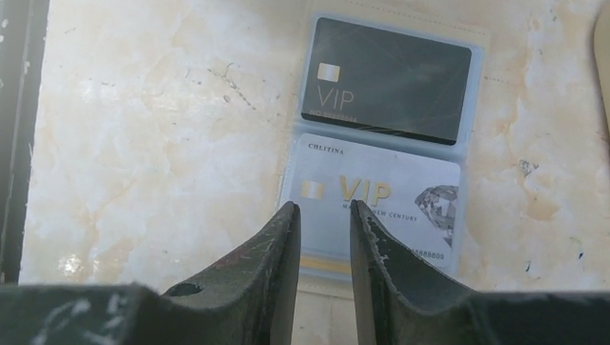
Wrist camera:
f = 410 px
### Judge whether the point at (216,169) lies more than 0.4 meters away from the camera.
No.

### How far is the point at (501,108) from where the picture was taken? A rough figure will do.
About 0.23 meters.

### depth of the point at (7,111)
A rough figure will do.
It's about 0.22 meters away.

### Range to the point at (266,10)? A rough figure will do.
It's roughly 0.22 meters from the lens.

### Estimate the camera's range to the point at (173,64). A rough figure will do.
It's 0.22 meters away.

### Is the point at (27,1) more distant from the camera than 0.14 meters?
Yes.

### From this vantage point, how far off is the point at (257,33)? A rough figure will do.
0.22 meters, roughly.

